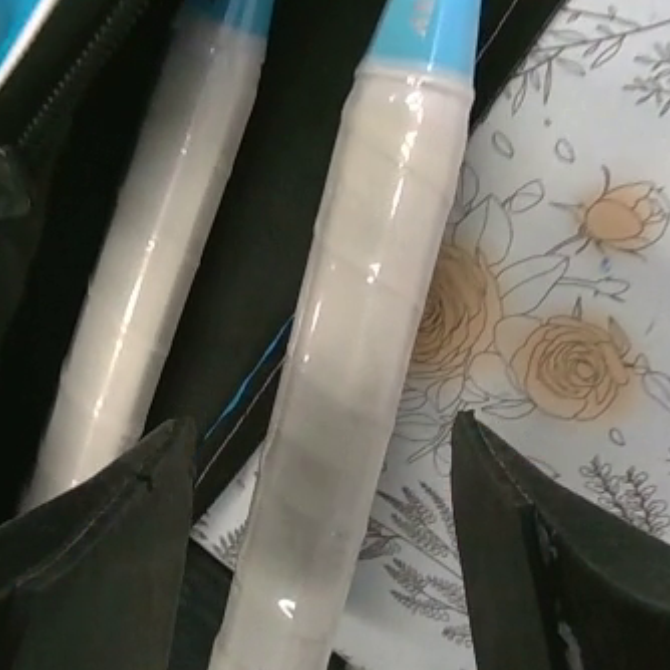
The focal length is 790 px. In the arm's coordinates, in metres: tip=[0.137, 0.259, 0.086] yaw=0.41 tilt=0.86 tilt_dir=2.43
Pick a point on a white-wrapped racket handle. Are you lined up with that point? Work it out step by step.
White-wrapped racket handle: pixel (201, 105)
Spot straight below the gripper: (358, 420)
Error right in the image ~ -0.050 m
Error up in the image ~ 0.070 m
Image right, in the arm's axes = (cos(yaw), sin(yaw)) = (cos(0.41), sin(0.41)) = (0.917, 0.399)
Image up, in the arm's axes = (-sin(yaw), cos(yaw)) = (-0.399, 0.917)
Move = error right * image right + error up * image up = -0.050 * (0.917, 0.399) + 0.070 * (-0.399, 0.917) = (-0.074, 0.044) m
New position = tip + move = (0.137, 0.259) + (-0.074, 0.044) = (0.063, 0.303) m
Length of the move = sqrt((-0.074)**2 + 0.044**2) = 0.086 m
Lined up (within 0.02 m)? 0.086 >= 0.02, so no
